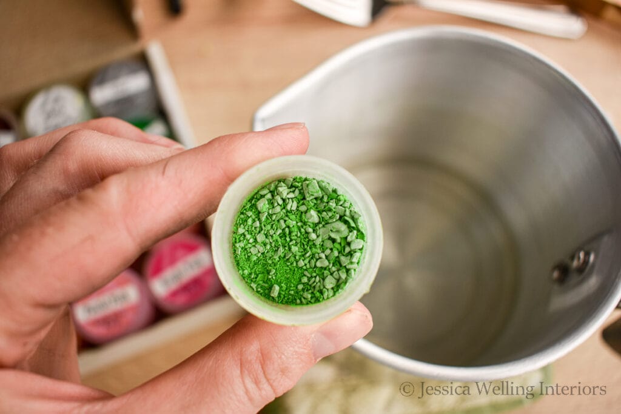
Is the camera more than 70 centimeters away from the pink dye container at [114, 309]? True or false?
False
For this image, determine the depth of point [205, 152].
18.1 centimeters
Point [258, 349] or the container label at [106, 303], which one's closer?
Point [258, 349]
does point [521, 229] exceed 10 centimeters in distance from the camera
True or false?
True
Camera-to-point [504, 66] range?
22.6 centimeters
